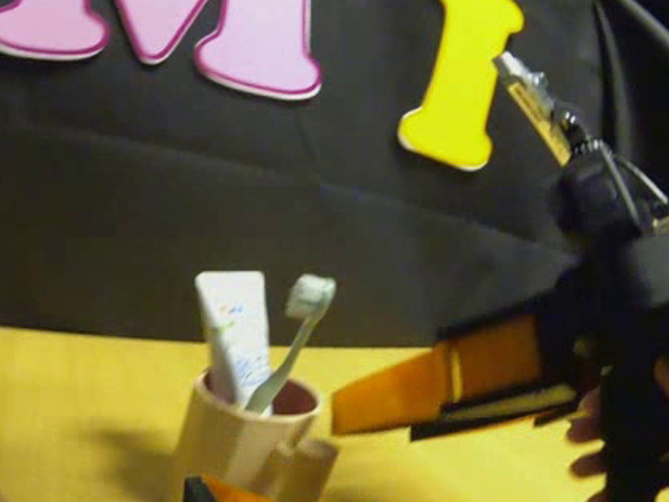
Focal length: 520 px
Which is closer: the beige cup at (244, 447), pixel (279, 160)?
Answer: beige cup at (244, 447)
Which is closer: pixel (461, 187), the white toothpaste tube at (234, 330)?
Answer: white toothpaste tube at (234, 330)
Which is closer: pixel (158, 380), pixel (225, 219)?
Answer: pixel (158, 380)
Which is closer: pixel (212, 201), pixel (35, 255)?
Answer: pixel (35, 255)
